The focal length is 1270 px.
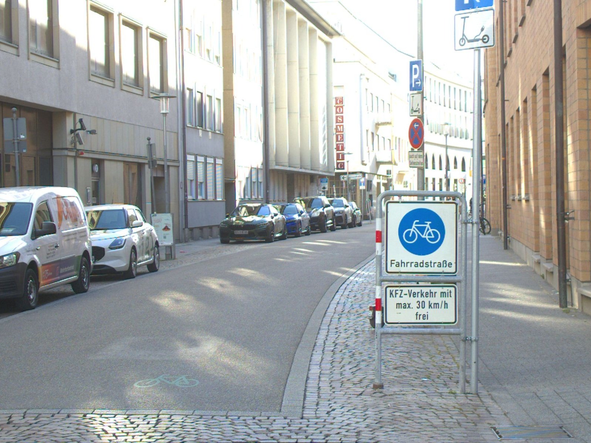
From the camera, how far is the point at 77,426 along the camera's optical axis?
8.79 metres

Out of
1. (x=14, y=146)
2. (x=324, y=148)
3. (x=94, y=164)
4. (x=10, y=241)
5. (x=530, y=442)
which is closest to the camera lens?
(x=530, y=442)

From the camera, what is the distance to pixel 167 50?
1668 inches

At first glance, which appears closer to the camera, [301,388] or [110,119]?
[301,388]

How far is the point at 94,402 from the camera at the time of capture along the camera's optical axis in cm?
957

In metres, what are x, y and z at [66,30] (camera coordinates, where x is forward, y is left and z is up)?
(32.08, 5.82, 4.83)

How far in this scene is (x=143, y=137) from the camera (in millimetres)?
38893

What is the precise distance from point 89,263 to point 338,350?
8.65m

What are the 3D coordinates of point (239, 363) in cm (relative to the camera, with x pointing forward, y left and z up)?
(1189, 53, -132)

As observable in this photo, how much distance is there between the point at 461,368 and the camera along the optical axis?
1179 centimetres

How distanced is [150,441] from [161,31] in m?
34.0

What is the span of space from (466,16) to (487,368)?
342 cm

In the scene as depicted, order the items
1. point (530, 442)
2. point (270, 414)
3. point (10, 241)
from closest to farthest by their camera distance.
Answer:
1. point (530, 442)
2. point (270, 414)
3. point (10, 241)

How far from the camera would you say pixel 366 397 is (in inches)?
398

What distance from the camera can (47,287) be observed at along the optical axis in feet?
60.8

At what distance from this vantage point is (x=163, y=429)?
865cm

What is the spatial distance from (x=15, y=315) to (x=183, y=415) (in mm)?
8913

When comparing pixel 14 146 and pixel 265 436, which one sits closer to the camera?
pixel 265 436

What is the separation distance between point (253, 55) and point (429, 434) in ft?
158

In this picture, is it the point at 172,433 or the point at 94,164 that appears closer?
the point at 172,433

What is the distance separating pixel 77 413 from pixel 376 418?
7.16 feet

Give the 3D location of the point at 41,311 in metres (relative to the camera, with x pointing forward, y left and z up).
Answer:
(18.03, 3.62, -1.28)

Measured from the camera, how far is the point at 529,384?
10883mm
